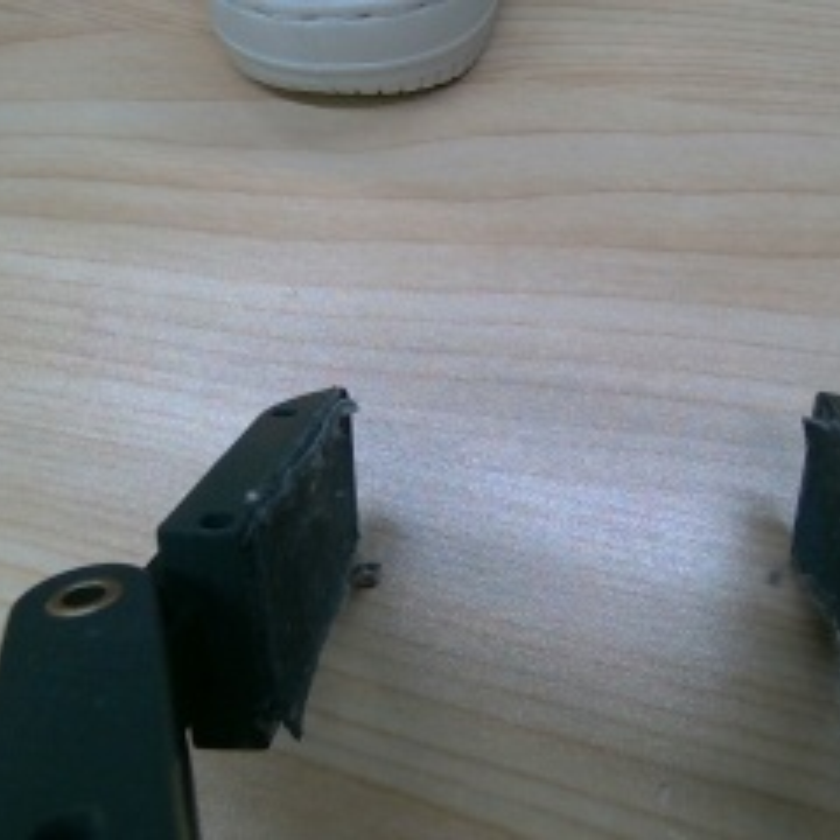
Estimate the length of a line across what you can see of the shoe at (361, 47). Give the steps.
Real size ≈ 4.8 cm
Edge pixels: (229, 47), (481, 47)
Size in the image = 481 - 229 = 252 px
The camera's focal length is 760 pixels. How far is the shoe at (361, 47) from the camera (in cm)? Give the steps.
Depth = focal length × real size / size in the image = 760 × 4.8 / 252 = 14.5 cm
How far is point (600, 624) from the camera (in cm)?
10.2
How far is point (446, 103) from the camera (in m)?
0.15
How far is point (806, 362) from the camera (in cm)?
12.2
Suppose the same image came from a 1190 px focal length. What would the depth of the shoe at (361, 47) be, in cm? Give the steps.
Depth = focal length × real size / size in the image = 1190 × 4.8 / 252 = 22.7 cm
